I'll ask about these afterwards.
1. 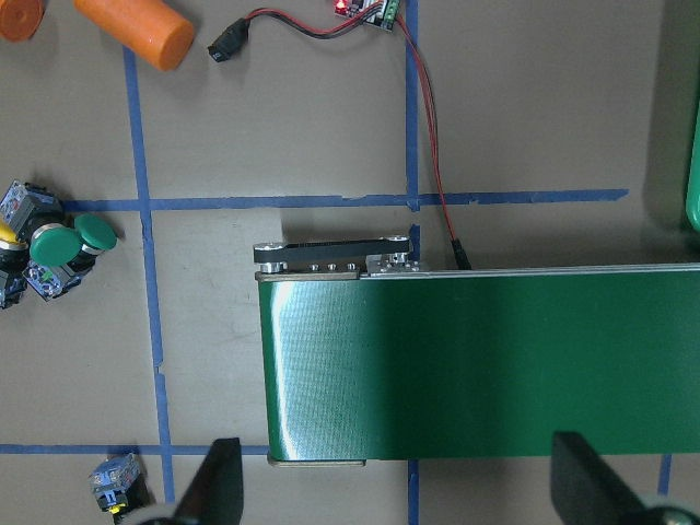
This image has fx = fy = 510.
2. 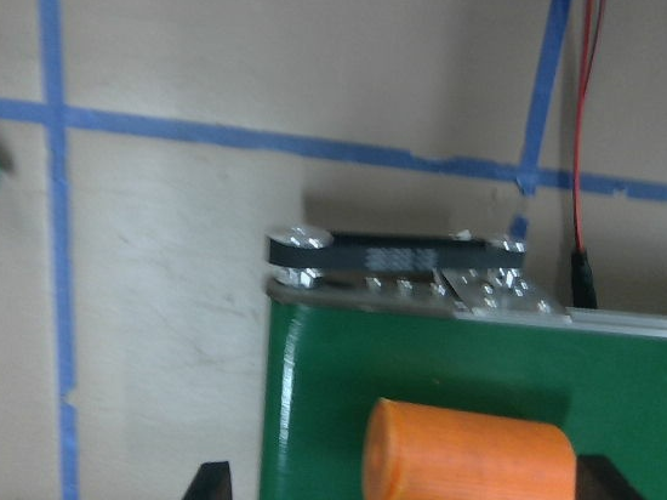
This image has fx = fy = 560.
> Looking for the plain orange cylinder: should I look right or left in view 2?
Right.
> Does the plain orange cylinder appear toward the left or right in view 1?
Left.
